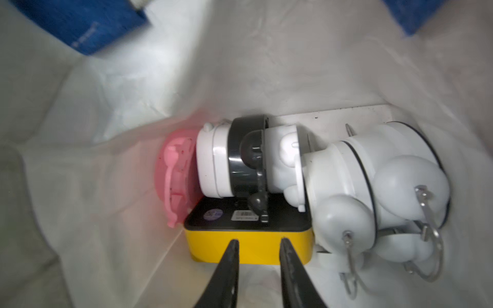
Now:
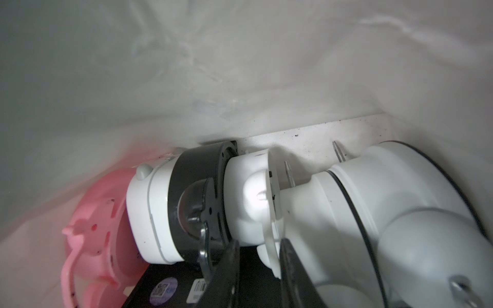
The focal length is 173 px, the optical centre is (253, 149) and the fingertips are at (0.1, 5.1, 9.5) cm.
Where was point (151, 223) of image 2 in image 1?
[212, 162]
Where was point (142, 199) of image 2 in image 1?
[208, 144]
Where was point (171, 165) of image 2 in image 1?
[227, 125]
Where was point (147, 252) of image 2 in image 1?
[205, 184]
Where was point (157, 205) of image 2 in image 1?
[219, 149]
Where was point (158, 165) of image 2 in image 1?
[217, 125]
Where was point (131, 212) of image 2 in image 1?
[198, 152]
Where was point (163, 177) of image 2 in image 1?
[222, 132]
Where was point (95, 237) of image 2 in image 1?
[181, 159]
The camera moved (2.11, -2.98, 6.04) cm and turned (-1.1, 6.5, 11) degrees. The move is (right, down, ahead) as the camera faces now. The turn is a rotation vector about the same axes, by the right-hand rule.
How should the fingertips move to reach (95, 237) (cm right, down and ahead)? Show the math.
Same point in image 1: (181, 159)
Lens distortion: small
With the camera's turn undone = (181, 159) rotated by (1.1, -6.5, -11) degrees = (160, 172)
Parallax in x = 160 - 95 = 65 px
Pixels from centre = 160 - 253 = -93 px
Depth = (focal length · move right - pixels from centre · move ahead) / parallax = (173 · 2.11 - (-93) · 6.04) / 65 = (365.03 - (-561.72)) / 65 = 926.75 / 65 = 14.3 cm
Right of the camera ≈ -13.2 cm
Down from the camera ≈ 6.8 cm
Offset = (right, down, depth) - fingertips = (-13.2, 6.8, 14.3) - (0.1, 5.1, 9.5) = (-13.3, 1.7, 4.8) cm
Between the fingers? no
